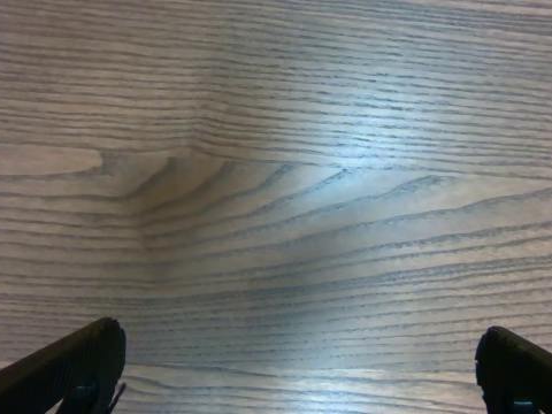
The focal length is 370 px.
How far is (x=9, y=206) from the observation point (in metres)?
0.212

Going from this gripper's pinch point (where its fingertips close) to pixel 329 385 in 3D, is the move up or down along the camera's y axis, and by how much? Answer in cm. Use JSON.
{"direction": "down", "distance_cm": 7.3}

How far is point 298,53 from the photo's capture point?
0.654 feet

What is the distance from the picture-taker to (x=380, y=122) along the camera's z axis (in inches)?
7.97

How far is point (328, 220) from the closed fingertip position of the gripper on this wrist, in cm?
12.0

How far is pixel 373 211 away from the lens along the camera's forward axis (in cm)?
20.8

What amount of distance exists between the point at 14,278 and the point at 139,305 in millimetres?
70

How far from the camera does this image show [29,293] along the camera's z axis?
0.714 ft

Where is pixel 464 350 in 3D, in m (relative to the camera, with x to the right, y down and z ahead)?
(0.114, 0.087, 0.217)

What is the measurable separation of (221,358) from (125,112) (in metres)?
0.148

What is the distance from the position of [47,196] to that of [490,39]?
0.257m

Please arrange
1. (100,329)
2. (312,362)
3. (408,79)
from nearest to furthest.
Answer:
(100,329) → (408,79) → (312,362)

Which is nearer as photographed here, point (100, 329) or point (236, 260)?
point (100, 329)

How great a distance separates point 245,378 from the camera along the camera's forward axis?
22.2cm

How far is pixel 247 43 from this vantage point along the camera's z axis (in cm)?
19.9

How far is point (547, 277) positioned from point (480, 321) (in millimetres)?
48

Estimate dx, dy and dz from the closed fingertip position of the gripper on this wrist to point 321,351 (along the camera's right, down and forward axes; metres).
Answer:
(0.021, 0.051, 0.124)

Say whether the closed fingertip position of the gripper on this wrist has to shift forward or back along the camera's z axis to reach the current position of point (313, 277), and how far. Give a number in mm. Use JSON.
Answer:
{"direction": "forward", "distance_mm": 119}

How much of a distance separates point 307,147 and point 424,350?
139 millimetres

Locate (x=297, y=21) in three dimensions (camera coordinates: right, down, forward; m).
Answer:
(0.012, -0.099, 0.198)

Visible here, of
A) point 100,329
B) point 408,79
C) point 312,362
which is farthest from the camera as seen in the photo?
point 312,362

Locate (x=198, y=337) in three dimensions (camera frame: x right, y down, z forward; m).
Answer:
(-0.044, 0.075, 0.219)

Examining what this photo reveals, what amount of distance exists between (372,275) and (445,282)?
44mm

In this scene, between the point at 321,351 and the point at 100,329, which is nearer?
the point at 100,329

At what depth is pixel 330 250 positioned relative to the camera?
0.211m

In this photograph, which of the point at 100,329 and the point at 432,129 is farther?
the point at 432,129

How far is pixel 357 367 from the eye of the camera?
0.720 ft
